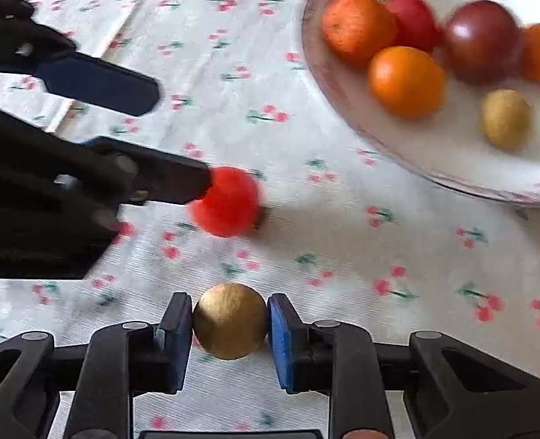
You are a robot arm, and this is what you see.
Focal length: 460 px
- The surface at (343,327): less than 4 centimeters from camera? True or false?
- False
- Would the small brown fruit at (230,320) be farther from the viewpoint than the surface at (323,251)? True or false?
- False
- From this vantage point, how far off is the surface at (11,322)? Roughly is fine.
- 18 centimeters
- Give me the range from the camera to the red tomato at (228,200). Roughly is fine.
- 18 centimeters
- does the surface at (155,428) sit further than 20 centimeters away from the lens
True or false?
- False
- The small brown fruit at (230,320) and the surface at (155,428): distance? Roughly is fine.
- 7 centimeters
